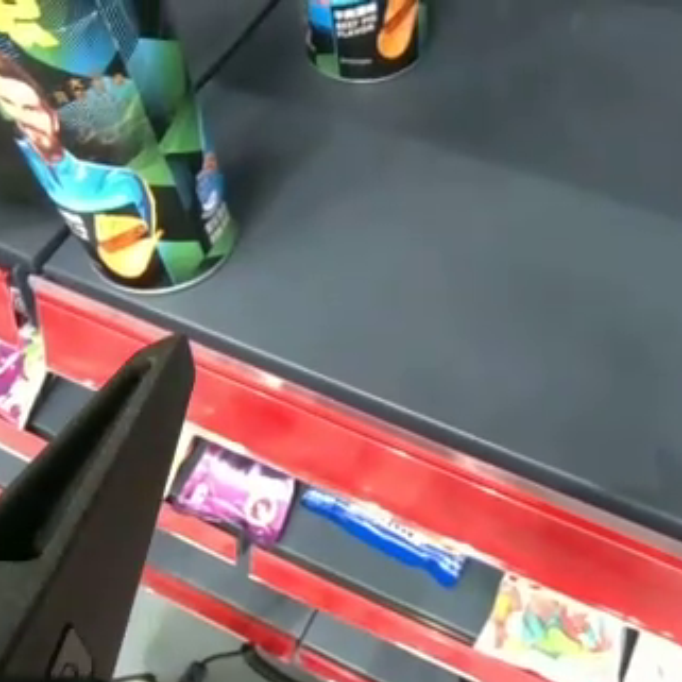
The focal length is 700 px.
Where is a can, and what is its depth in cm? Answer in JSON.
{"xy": [77, 60], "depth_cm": 20.2}
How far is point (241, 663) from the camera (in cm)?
107.6
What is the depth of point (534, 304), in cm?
29.4
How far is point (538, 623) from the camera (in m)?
0.617
